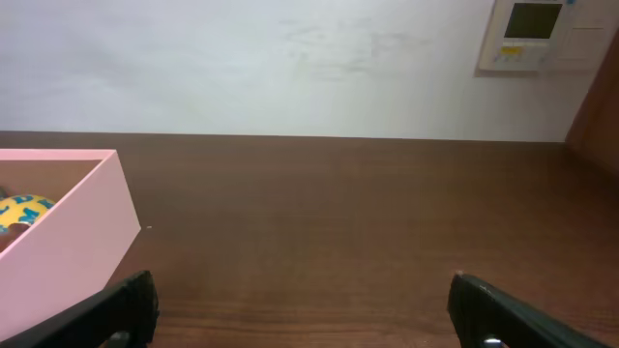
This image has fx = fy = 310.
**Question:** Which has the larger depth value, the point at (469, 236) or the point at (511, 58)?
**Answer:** The point at (511, 58).

